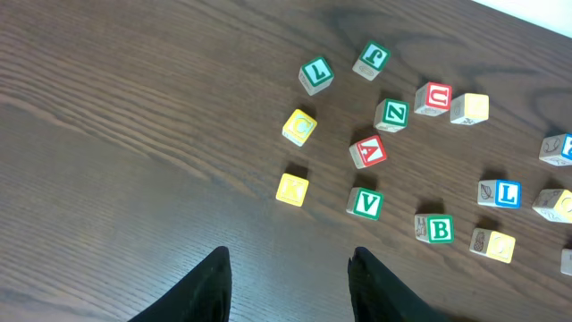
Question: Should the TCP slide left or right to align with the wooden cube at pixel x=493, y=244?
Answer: right

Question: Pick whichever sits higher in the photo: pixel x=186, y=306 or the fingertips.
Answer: the fingertips

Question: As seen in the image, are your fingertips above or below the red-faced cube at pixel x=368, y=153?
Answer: below

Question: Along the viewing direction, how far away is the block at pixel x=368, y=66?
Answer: 0.346 m

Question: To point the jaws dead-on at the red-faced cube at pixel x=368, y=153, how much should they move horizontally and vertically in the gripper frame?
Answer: right 0.092 m; down 0.065 m

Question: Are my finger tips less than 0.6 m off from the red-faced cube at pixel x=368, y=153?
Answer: yes

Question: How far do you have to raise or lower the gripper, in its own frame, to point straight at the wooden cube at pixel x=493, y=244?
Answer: down 0.157 m

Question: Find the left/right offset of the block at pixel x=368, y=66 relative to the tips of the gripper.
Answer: right 0.096 m

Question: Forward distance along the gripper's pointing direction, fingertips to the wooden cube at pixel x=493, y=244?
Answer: 0.182 m

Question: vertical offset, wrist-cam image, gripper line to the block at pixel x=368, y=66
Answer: up 0.021 m

